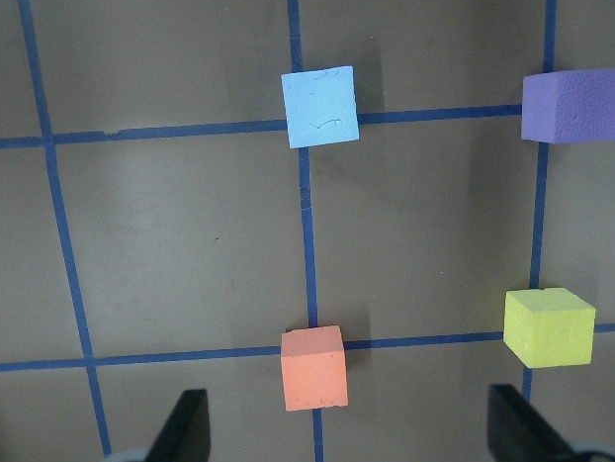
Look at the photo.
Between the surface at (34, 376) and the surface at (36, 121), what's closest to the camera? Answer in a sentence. The closer one is the surface at (36, 121).
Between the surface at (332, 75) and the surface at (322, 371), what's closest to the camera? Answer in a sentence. The closer one is the surface at (332, 75).
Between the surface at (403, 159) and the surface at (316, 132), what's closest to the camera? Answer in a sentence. The closer one is the surface at (316, 132).
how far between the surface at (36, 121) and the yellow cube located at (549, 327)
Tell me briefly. Just about 0.525 m.
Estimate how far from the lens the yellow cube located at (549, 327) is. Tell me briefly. Maybe 0.429 m.
